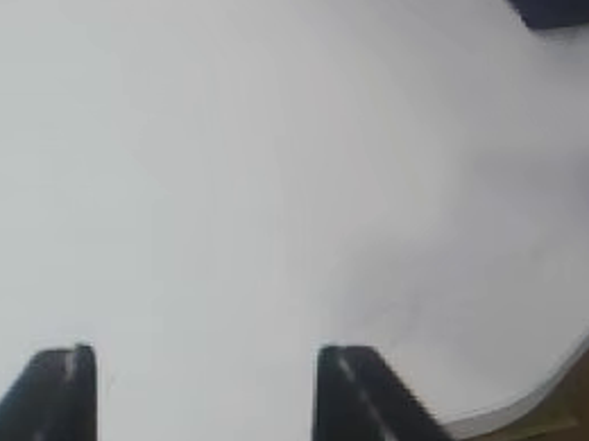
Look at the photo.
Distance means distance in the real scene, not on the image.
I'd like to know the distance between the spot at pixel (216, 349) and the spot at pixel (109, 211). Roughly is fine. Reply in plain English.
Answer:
The actual distance between the spot at pixel (216, 349) and the spot at pixel (109, 211) is close to 0.07m.
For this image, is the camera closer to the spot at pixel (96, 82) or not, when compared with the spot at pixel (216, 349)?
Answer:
nope
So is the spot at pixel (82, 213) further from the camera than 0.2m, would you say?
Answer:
yep
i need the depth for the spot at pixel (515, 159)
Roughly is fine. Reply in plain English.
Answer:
The distance from the camera to the spot at pixel (515, 159) is 0.39m.
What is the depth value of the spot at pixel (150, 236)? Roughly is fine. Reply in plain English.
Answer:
The spot at pixel (150, 236) appears at a camera distance of 0.38m.
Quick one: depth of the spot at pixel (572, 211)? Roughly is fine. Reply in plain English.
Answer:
Looking through the camera, the spot at pixel (572, 211) is about 0.38m away.
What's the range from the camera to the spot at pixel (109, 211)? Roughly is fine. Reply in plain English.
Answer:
The distance from the camera to the spot at pixel (109, 211) comes out to 0.39m.
